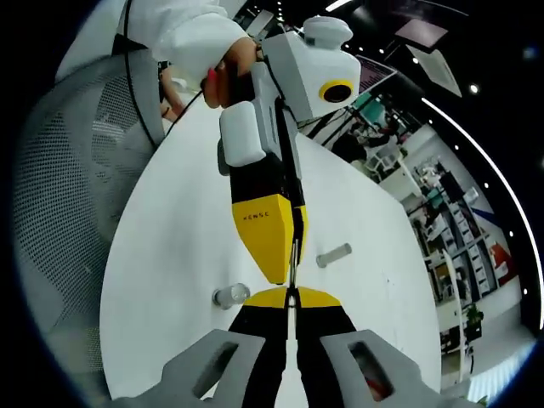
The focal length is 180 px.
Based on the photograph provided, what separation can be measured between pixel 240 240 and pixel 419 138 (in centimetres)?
611.0

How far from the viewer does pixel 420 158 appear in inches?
160.65

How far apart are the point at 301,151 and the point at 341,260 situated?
12.53 inches

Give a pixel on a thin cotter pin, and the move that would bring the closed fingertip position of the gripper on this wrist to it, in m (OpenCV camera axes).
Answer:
(294, 262), offset (0.004, -0.025, -0.006)

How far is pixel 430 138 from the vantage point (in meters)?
3.836

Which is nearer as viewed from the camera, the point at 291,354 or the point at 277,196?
the point at 277,196

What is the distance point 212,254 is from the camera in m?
0.211

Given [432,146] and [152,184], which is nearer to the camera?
[152,184]

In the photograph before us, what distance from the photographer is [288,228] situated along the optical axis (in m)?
0.096

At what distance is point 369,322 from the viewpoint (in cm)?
29.3

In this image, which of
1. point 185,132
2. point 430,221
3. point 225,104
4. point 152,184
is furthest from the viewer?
point 430,221

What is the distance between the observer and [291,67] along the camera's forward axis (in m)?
0.089

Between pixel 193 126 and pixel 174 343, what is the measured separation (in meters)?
0.371

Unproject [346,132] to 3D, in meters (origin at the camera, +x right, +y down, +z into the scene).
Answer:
(0.832, -0.999, 2.119)

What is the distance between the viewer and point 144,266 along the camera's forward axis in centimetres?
15.1

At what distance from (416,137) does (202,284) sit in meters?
6.171

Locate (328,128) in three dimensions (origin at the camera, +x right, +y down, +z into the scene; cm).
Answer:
(54.0, -94.3, 194.7)

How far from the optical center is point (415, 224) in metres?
3.489
